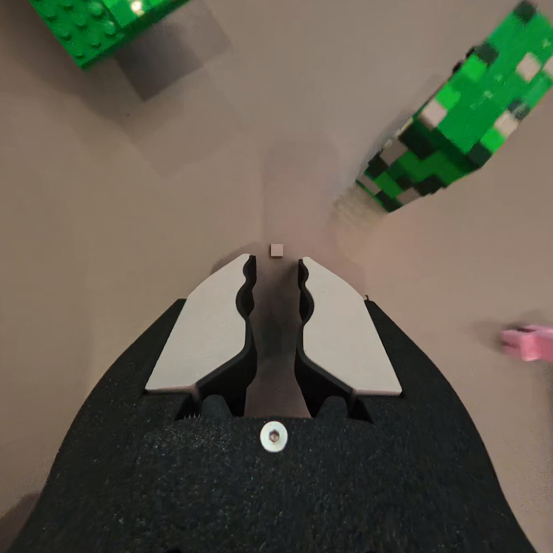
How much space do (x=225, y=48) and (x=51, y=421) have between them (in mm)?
256

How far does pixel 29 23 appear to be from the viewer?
0.457 feet

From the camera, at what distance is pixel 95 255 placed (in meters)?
0.143

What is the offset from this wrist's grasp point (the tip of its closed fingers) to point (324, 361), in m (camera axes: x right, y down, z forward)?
(0.014, 0.035, -0.073)

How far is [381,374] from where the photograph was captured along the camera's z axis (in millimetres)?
66

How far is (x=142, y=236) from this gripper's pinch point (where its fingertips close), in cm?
8.5

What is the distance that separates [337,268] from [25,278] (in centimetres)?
19.3

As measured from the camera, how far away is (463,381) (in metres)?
0.157

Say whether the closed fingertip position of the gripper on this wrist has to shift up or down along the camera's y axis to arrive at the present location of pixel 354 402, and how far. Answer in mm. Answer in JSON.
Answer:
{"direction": "down", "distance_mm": 44}

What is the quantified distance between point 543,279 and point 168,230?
25.6 cm

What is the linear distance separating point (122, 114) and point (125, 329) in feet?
0.438

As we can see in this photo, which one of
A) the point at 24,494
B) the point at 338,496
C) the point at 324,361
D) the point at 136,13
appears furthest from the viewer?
the point at 24,494

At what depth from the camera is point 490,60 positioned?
9.1cm

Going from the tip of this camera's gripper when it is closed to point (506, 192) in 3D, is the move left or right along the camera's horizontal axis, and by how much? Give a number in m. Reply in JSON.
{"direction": "right", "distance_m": 0.158}

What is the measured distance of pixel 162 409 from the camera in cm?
5.8

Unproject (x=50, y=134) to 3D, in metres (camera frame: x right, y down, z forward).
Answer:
(-0.137, -0.086, 0.141)

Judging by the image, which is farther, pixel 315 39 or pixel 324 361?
pixel 315 39

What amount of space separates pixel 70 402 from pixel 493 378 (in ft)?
0.902

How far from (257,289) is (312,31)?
171 millimetres

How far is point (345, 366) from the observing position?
2.69 inches

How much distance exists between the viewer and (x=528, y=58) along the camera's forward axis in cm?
9.2

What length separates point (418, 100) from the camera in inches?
6.13

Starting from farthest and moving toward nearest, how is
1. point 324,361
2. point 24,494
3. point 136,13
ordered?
point 24,494 → point 136,13 → point 324,361

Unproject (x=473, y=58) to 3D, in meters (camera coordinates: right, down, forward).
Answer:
(0.077, -0.085, 0.091)

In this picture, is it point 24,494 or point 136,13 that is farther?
point 24,494

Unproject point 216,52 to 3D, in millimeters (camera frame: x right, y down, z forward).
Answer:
(-38, -142, 147)

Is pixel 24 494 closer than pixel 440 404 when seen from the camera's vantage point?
No
